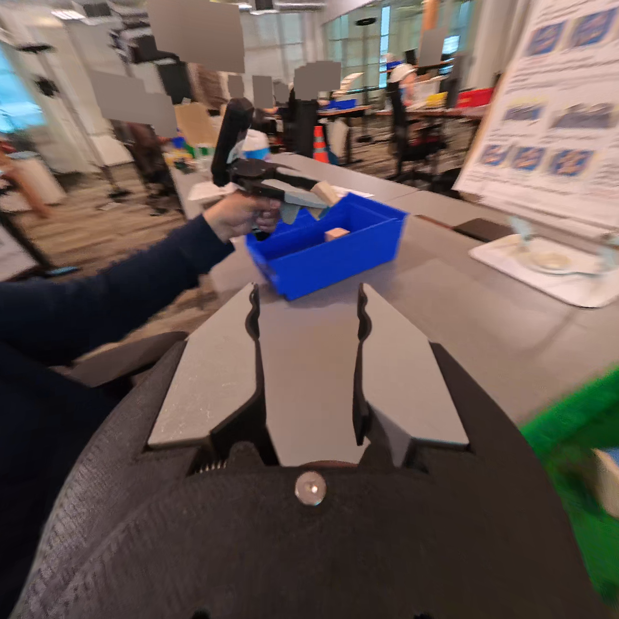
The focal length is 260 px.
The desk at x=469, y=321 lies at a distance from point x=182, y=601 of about 46.6 cm.
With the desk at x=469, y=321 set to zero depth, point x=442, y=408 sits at -34.5 cm.
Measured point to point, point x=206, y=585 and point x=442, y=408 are 6.1 cm apart.
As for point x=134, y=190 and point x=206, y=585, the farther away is point x=134, y=190.
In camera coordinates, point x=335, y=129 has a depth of 404.0 cm.
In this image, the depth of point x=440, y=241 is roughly 61.8 cm.
